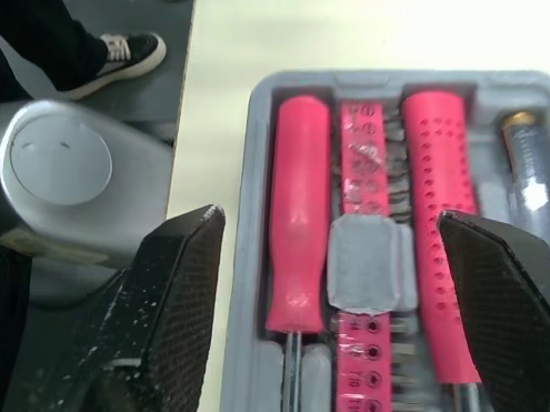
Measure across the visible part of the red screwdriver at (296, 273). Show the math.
True size ≈ 1.6 cm
Endpoints: (273, 273), (322, 275)
Size in the image = √((322 - 273)² + (275 - 273)²) = 49 px
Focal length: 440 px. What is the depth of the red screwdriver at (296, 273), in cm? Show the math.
Depth = focal length · true size / size in the image = 440 · 1.6 / 49 = 14.4 cm
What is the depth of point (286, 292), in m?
0.14
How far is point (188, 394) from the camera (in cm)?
7.1
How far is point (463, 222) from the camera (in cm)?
8.9
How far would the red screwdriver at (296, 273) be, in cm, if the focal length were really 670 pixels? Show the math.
Depth = focal length · true size / size in the image = 670 · 1.6 / 49 = 21.9 cm
